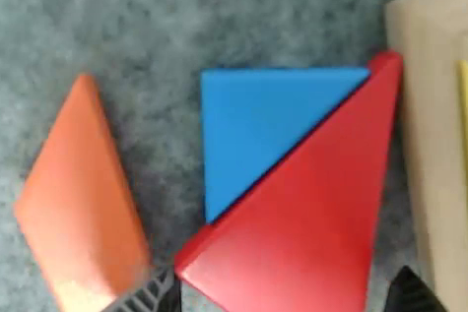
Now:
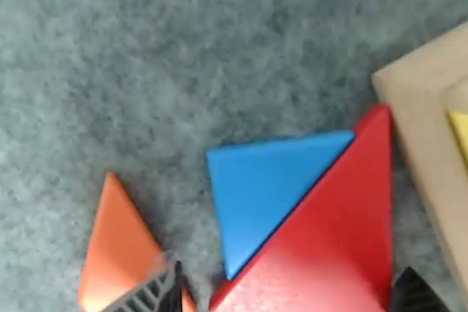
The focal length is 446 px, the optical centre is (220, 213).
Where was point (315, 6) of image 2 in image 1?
out of view
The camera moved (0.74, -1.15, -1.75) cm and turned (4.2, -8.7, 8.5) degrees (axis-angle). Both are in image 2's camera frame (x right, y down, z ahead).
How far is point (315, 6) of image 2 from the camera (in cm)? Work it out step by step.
Same point in image 1: out of view, so can't triangulate
Estimated depth ~ 11.9 cm
